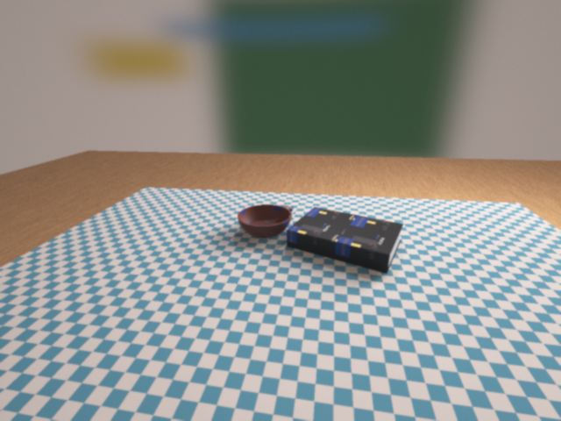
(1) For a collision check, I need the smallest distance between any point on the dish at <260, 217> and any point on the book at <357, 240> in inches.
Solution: 0.6
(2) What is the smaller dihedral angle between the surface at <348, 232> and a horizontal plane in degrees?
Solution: 0
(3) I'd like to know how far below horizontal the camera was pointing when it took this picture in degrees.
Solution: 23
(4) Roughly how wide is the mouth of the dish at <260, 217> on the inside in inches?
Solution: 3.9
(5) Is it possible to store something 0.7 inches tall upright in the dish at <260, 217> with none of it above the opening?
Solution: Yes
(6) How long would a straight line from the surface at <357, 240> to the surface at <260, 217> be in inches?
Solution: 8.7
